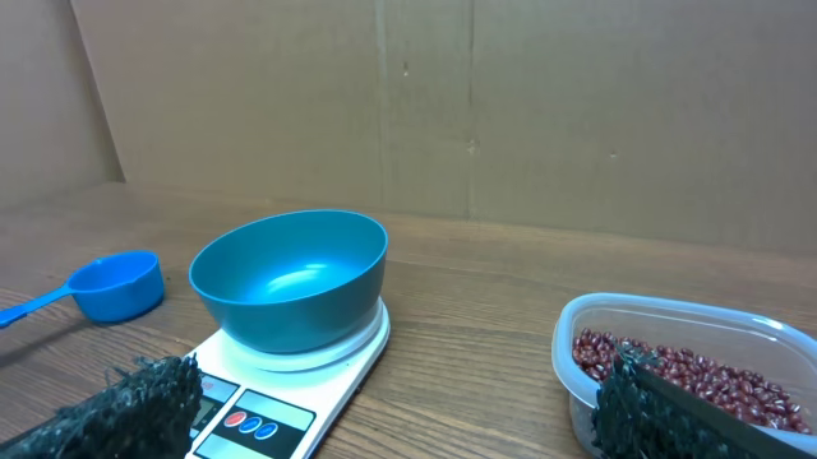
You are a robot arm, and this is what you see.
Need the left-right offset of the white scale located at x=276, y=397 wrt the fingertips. Left: 3.9 inches.
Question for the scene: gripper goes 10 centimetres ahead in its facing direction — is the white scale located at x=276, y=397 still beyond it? Yep.
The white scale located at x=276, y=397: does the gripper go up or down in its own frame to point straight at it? Down.
